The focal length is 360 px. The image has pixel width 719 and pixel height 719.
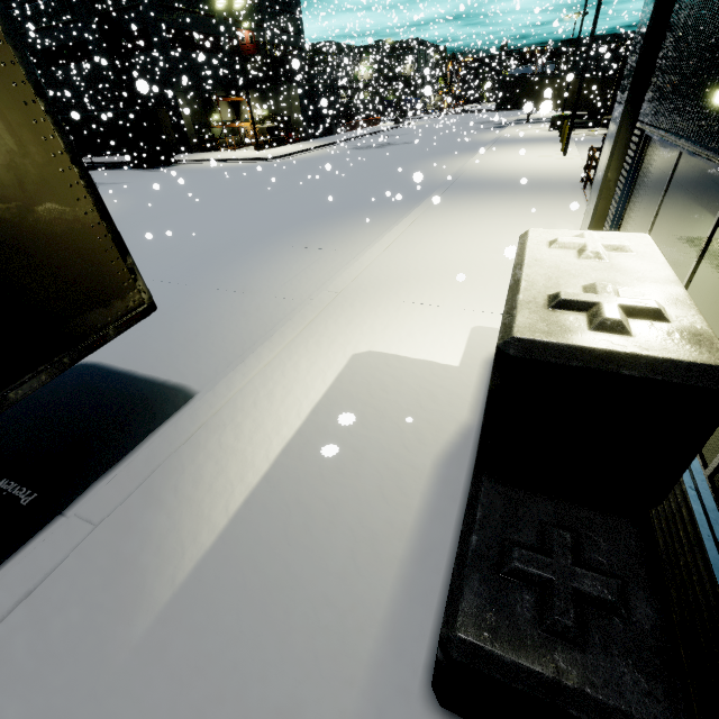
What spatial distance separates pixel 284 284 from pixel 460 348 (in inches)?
180

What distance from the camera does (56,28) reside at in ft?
111

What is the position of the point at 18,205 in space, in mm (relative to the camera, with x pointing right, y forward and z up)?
(-2753, 2902, 1247)

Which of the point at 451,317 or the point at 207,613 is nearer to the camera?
the point at 207,613

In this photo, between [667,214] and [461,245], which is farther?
[461,245]

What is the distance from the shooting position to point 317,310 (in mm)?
6328

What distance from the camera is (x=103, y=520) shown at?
3.28 m

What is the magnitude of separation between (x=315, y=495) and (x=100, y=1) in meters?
47.6

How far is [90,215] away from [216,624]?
3.68m

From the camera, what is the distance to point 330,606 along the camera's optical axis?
2.60 m

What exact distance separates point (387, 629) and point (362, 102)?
3473 inches

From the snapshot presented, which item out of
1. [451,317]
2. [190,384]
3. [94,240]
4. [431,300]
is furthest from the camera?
[431,300]

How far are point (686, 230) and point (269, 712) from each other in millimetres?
4807

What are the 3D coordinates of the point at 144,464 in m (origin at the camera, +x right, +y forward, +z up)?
(-2.24, 3.74, -1.09)

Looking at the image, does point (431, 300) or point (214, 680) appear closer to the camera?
point (214, 680)

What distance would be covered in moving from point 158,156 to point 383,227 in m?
26.7

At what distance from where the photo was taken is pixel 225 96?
118 feet

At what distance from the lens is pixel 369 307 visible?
6.36 meters

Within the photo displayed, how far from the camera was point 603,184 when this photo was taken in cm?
554

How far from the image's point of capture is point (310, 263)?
9.12m

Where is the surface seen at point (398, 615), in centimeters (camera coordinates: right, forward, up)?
(27, 253, -180)

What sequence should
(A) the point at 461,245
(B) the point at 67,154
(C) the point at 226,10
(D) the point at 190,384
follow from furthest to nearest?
(C) the point at 226,10 → (A) the point at 461,245 → (D) the point at 190,384 → (B) the point at 67,154

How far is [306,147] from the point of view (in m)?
32.3
